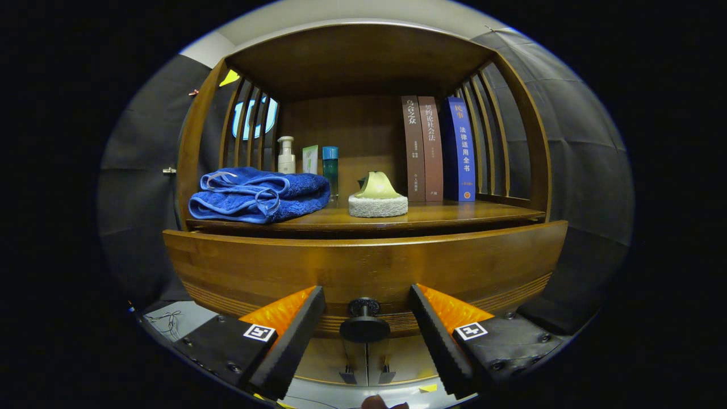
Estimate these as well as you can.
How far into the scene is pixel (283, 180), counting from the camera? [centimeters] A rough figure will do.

20

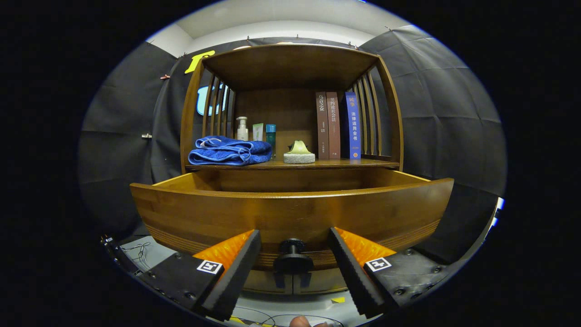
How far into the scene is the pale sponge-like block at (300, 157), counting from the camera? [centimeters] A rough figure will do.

32

